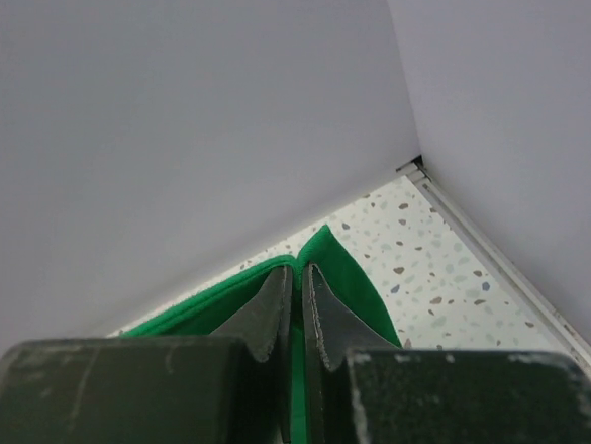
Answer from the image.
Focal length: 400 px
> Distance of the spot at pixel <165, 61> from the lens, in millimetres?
592 mm
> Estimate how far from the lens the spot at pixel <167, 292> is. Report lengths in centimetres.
89.8 cm
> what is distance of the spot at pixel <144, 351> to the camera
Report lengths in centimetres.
3.3 cm
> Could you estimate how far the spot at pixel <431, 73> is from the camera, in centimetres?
62.4 cm
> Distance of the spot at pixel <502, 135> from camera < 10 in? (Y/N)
N
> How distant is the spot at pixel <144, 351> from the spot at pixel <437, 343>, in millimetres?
644 mm
